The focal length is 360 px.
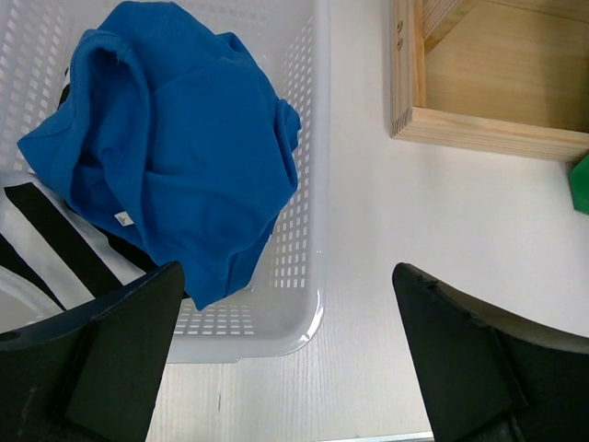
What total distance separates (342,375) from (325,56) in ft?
1.00

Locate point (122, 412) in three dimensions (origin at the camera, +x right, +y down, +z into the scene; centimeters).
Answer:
(-4.7, 5.1, 9.5)

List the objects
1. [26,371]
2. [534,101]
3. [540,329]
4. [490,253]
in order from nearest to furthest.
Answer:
1. [26,371]
2. [540,329]
3. [490,253]
4. [534,101]

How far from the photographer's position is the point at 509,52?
0.48 meters

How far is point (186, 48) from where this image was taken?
261mm

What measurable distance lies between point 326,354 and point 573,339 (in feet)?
1.03

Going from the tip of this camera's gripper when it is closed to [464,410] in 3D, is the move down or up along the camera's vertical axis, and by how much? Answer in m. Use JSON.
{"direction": "down", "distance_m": 0.028}

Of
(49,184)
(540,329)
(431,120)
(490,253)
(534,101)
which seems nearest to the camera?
(540,329)

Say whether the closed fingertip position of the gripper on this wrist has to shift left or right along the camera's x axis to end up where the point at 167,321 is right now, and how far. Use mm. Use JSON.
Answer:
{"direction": "left", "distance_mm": 44}

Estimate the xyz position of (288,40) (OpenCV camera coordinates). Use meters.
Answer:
(-0.008, -0.190, 0.368)

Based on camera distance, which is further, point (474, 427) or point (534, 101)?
point (534, 101)

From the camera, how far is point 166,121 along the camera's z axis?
25.6 centimetres

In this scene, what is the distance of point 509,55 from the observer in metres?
0.48

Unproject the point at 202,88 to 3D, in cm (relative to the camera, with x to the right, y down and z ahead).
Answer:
(-6.7, -9.8, 25.8)

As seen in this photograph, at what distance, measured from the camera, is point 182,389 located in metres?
0.33

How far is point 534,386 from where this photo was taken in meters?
0.07

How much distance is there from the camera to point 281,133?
0.950ft

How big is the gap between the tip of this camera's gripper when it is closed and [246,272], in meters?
0.16

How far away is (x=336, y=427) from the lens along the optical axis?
13.99 inches

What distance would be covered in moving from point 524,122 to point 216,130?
417mm

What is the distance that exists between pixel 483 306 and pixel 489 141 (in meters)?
0.39

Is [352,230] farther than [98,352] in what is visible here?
Yes

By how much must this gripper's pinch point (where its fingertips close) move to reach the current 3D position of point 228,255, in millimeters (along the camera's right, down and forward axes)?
(-52, 6, 139)

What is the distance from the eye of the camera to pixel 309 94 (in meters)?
0.31

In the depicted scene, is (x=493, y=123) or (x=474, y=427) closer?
(x=474, y=427)

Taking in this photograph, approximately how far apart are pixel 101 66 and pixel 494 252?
439mm

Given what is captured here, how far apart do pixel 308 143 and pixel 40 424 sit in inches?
10.31
